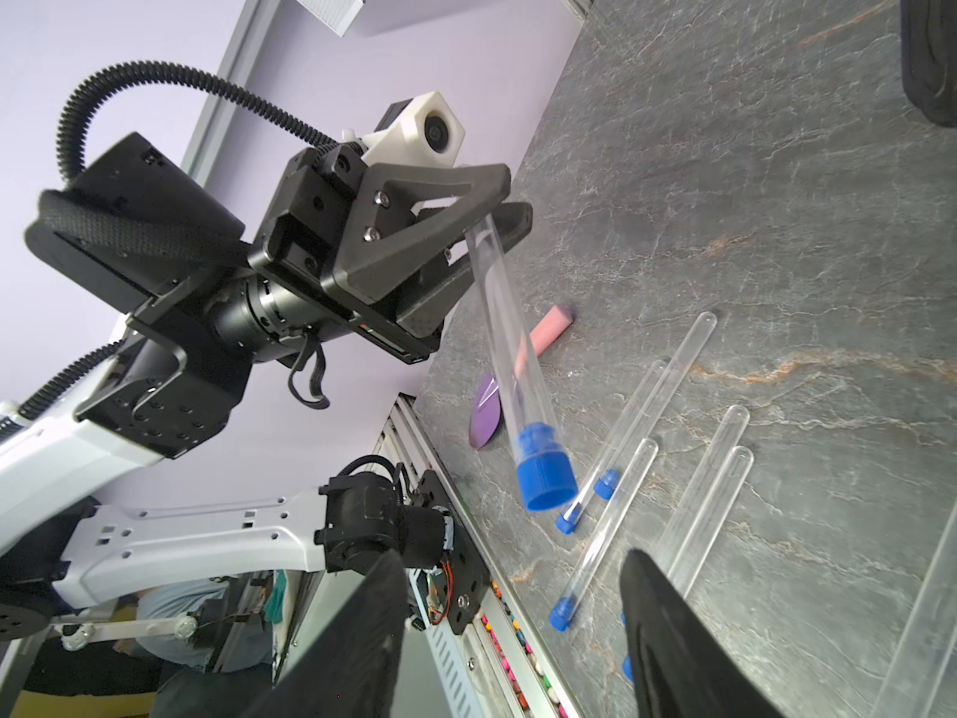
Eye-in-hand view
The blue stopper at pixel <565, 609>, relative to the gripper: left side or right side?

Right, I think.

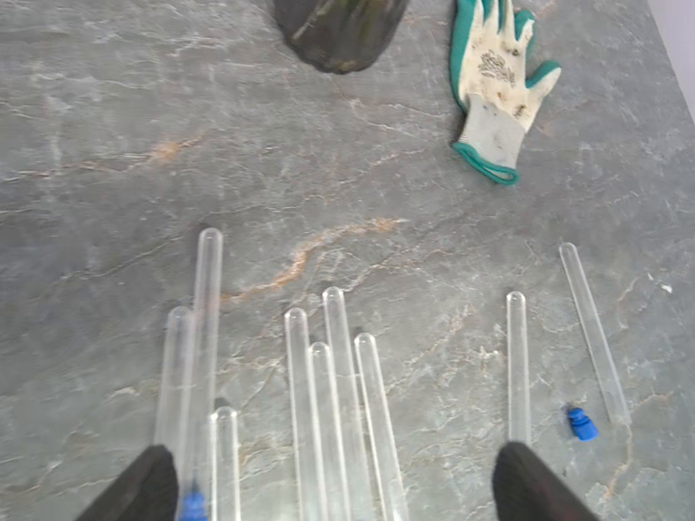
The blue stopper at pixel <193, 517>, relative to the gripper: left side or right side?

Left, I think.

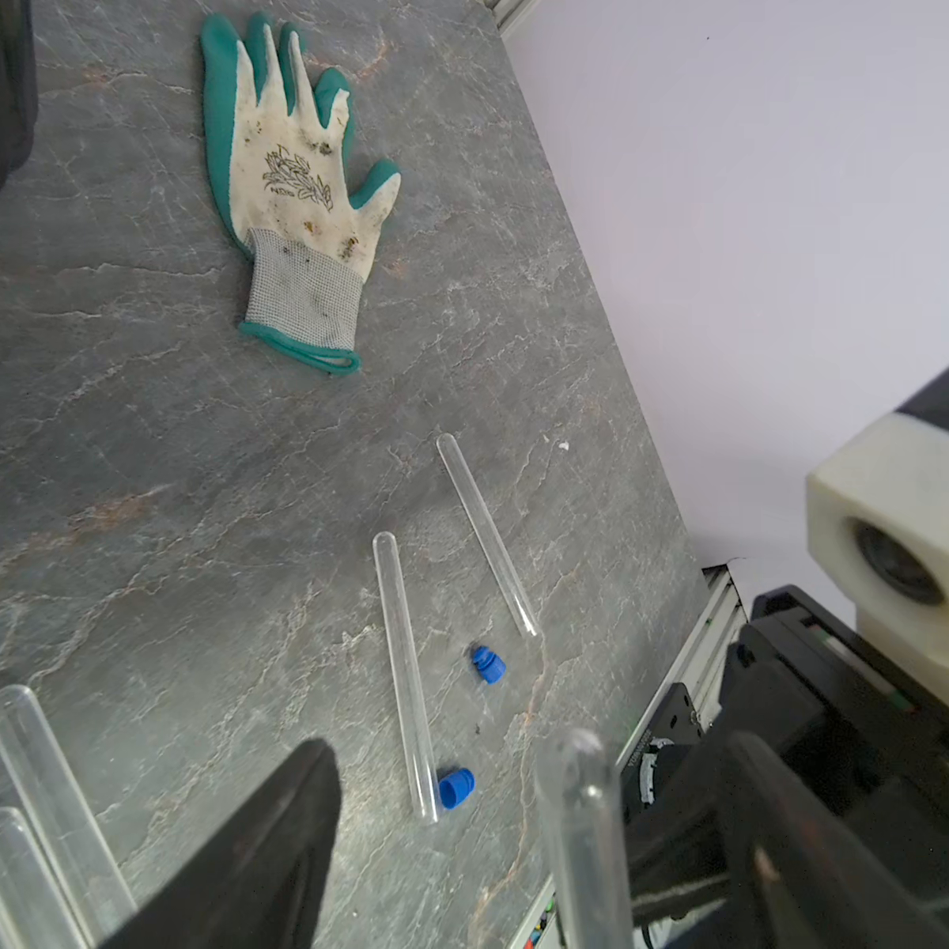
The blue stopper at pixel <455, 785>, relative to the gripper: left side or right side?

Left, I think.

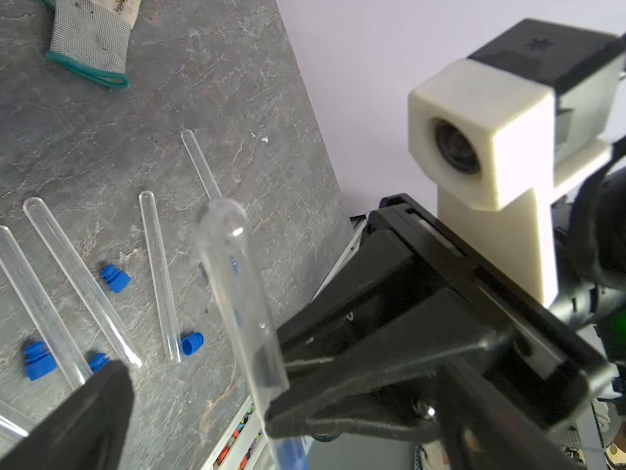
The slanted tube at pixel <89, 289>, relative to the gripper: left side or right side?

Left, I think.

